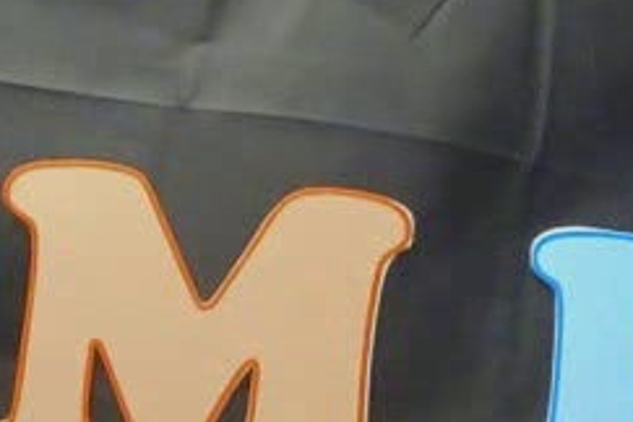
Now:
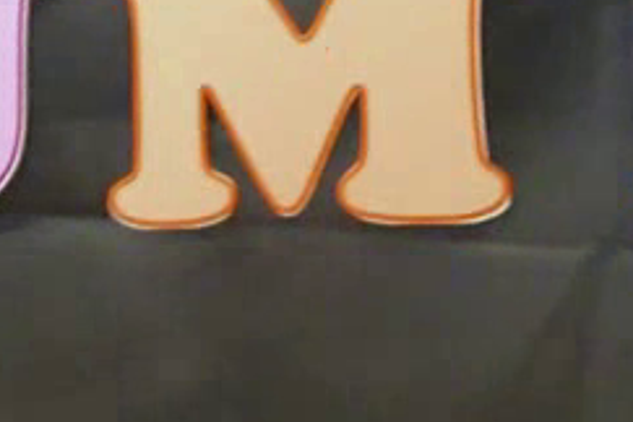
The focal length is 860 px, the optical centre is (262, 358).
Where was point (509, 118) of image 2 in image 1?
[392, 404]
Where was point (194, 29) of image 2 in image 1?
[93, 279]
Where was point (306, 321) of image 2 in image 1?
out of view
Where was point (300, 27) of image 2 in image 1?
[203, 293]
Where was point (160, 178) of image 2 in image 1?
out of view
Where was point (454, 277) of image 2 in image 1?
out of view
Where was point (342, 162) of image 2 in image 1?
out of view
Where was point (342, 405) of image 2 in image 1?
out of view
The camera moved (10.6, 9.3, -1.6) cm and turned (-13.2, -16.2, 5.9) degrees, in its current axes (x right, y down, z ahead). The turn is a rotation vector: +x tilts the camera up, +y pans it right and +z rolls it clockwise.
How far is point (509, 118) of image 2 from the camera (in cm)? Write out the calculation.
Match in image 1: (392, 404)
Lens distortion: too large to triangulate
Estimated depth ≈ 74.1 cm
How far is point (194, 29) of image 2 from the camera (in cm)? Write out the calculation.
Match in image 1: (93, 279)
Lens distortion: too large to triangulate
Estimated depth ≈ 77.2 cm
